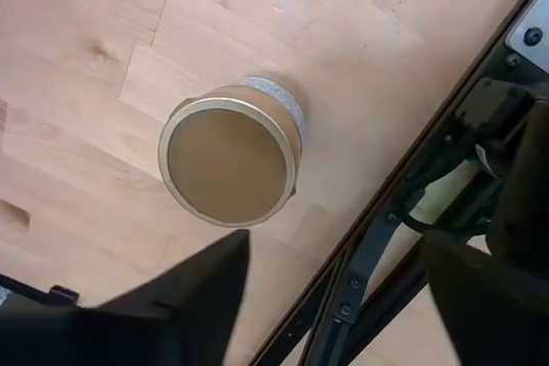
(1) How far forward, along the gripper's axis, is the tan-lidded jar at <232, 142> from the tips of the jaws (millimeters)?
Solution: 37 mm.
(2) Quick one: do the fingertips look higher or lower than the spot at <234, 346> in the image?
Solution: Higher.
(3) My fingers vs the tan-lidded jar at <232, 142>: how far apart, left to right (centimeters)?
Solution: Left: 4.0 cm.
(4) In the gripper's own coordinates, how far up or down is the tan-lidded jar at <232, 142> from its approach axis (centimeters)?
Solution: Up: 2.5 cm.
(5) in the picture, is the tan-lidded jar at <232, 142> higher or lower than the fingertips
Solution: Higher.
